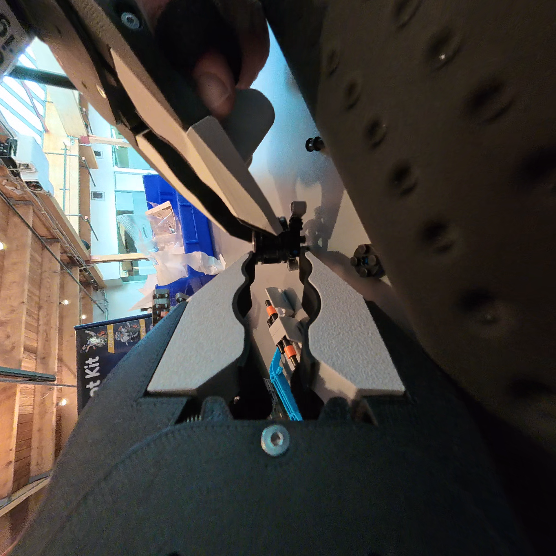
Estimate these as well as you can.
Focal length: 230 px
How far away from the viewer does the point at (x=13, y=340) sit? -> ~339.2 cm
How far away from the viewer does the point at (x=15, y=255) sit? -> ~386.3 cm
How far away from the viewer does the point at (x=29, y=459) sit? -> ~347.3 cm
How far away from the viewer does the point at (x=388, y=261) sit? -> ~8.8 cm
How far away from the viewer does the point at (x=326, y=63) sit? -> ~10.2 cm
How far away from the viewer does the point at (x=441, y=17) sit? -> ~6.2 cm
